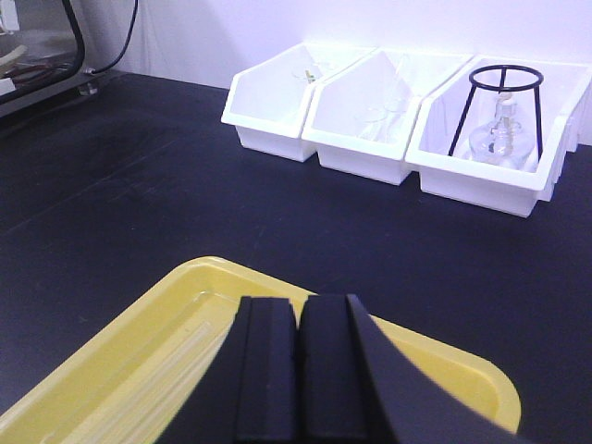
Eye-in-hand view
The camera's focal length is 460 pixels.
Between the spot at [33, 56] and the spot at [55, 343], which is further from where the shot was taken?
I'd go with the spot at [33, 56].

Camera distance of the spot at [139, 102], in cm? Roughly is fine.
That's 102 cm.

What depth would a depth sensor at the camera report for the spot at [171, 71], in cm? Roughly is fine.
112 cm from the camera.

